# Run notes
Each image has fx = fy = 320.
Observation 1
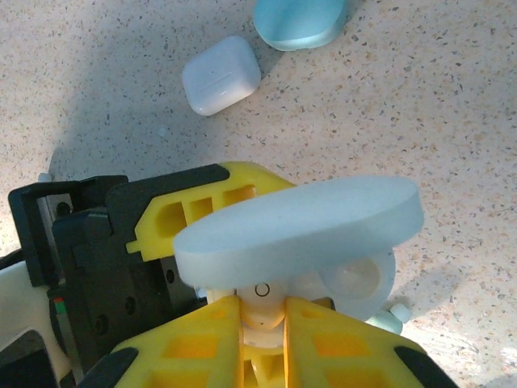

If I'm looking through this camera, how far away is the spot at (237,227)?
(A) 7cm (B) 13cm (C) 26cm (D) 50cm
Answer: (A) 7cm
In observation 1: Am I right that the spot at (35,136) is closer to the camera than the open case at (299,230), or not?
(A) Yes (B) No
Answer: (B) No
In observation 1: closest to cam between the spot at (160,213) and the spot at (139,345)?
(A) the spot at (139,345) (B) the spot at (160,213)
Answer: (A) the spot at (139,345)
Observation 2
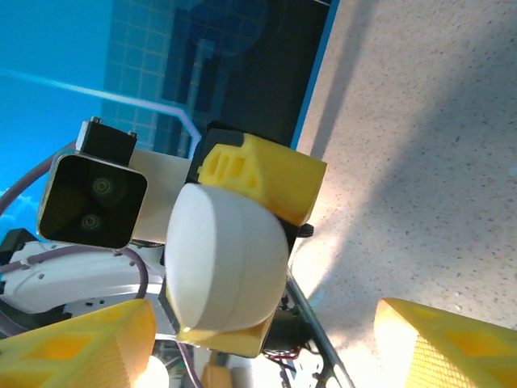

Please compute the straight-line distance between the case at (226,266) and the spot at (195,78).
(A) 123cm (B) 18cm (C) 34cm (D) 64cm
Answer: (D) 64cm
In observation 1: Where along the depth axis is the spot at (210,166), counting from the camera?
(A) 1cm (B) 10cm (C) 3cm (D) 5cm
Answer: (B) 10cm
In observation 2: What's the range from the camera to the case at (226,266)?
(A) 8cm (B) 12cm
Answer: (A) 8cm
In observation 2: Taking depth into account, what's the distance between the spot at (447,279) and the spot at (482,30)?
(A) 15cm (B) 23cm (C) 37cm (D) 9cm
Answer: (B) 23cm
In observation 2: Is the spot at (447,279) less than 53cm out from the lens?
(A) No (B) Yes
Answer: (B) Yes
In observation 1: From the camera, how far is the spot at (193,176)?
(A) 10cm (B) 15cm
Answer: (A) 10cm
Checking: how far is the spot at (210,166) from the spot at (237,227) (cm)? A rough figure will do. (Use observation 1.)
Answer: 4cm
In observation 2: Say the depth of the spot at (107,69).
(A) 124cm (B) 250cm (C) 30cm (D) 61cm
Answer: (D) 61cm
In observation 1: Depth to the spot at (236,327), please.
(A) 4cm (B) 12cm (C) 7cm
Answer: (C) 7cm
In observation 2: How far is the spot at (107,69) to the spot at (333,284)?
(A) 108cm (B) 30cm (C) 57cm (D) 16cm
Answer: (C) 57cm
